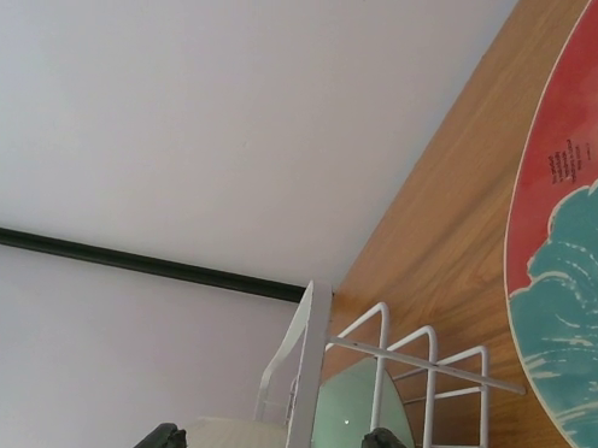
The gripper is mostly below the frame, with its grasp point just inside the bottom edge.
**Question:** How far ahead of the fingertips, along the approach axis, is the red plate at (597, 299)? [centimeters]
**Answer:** 8.8

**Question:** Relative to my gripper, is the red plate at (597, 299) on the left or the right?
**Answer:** right

